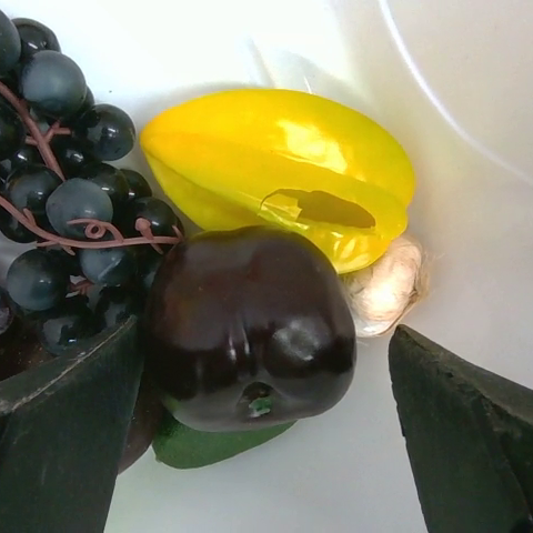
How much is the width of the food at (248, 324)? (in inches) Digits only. 2.2
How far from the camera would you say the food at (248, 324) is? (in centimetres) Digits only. 12.1
